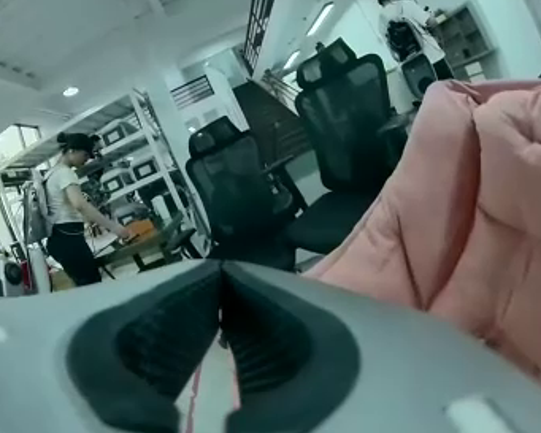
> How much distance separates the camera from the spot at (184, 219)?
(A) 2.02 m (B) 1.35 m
A
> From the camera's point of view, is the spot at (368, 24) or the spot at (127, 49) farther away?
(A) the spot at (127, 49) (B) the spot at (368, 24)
B
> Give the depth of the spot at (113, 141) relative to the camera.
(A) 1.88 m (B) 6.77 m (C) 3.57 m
A
